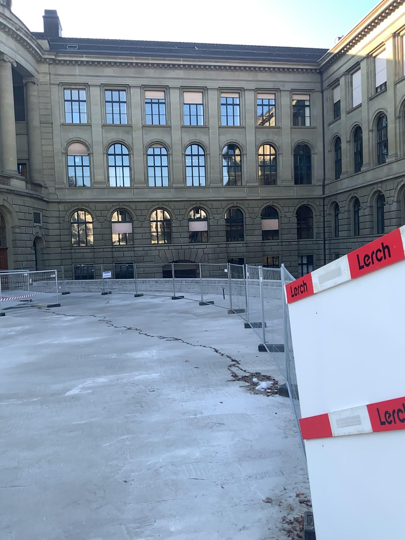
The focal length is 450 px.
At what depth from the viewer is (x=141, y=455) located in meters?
4.98

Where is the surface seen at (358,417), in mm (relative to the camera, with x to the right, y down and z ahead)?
(905, 885, 2584)

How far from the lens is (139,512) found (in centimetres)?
400

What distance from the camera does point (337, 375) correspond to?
2.82 m

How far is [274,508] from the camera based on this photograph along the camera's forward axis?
398 cm

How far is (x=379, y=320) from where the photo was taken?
2.36m

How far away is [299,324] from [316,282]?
0.49 m

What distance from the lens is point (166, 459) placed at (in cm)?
487

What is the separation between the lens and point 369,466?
248 centimetres

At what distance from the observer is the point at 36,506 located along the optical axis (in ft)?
13.5

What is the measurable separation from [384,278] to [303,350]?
1.16m

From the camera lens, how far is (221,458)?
4871 millimetres

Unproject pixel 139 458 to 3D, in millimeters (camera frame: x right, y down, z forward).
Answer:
(-688, 2136, 4945)

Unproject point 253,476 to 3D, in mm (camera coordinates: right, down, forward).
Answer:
(515, 2128, 4488)
